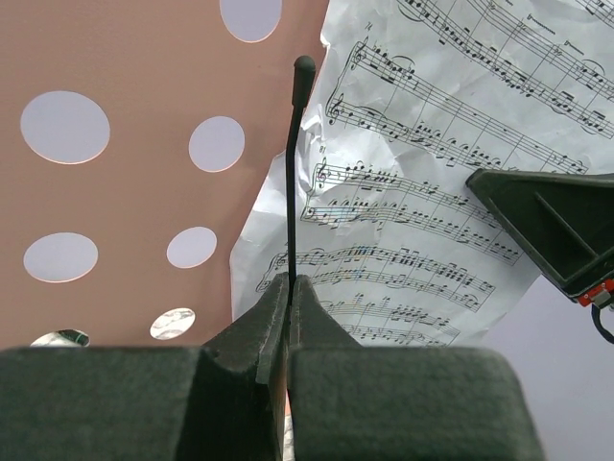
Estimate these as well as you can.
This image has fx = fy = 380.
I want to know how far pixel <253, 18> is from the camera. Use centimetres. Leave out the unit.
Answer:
11.1
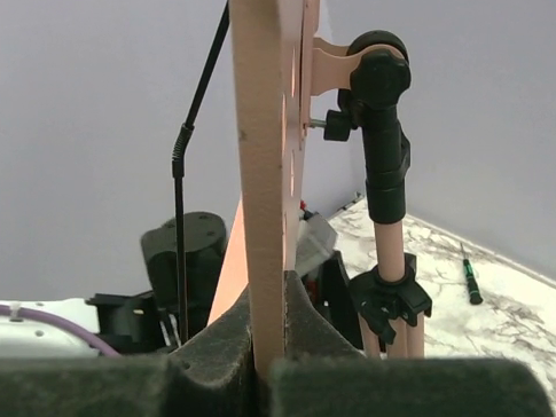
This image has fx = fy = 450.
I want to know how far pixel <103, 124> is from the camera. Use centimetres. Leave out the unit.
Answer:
65.1
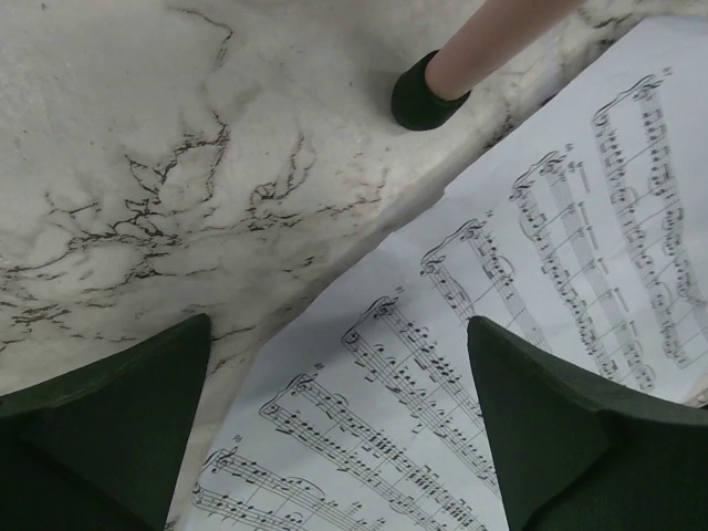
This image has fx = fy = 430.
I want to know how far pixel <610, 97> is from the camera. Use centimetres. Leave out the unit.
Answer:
17.2
